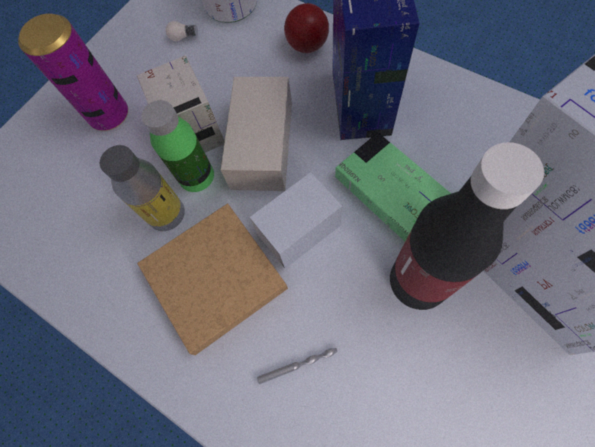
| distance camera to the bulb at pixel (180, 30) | 54.8 cm. |
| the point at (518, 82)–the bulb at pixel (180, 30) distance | 133.2 cm. |
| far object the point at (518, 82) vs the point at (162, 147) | The point at (518, 82). |
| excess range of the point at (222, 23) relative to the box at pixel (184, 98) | 14.4 cm. |
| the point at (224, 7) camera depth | 54.5 cm. |
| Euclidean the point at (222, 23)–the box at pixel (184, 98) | 20.7 cm. |
